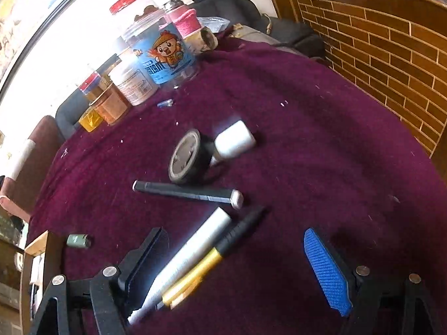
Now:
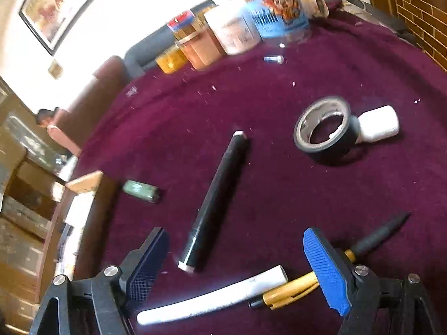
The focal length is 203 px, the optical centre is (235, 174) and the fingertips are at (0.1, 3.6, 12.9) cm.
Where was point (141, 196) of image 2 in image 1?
[79, 245]
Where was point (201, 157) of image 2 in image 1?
[115, 203]
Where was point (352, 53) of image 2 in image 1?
[226, 78]
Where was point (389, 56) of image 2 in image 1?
[257, 70]
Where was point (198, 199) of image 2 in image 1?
[116, 238]
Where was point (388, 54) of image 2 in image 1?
[255, 69]
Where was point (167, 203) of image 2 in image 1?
[97, 246]
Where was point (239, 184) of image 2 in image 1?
[141, 219]
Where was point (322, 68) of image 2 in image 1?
[201, 101]
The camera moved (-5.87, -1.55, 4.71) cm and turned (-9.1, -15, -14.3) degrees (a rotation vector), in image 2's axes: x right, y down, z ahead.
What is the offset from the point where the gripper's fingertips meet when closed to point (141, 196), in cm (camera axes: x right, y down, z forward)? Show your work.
Same point in image 1: (79, 245)
Lens distortion: too large to triangulate
Depth by eye ≈ 23.2 cm
Right of the camera ≈ -11.7 cm
Down from the camera ≈ 2.8 cm
Offset = (right, down, depth) - fingertips = (-11.7, 2.8, 23.2) - (0.1, 3.6, 12.9) = (-11.8, -0.8, 10.3) cm
Between the fingers? no
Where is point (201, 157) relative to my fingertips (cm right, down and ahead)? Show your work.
Same point in image 1: (115, 203)
Lens distortion: too large to triangulate
Depth by eye ≈ 23.1 cm
Right of the camera = (x - centre x) * depth / focal length = (201 - 235) * 23.1 / 203 = -3.9 cm
Down from the camera = (y - centre y) * depth / focal length = (157 - 174) * 23.1 / 203 = -1.9 cm
Offset = (right, down, depth) - fingertips = (-3.9, -1.9, 23.1) - (0.1, 3.6, 12.9) = (-4.0, -5.5, 10.2) cm
Between the fingers? no
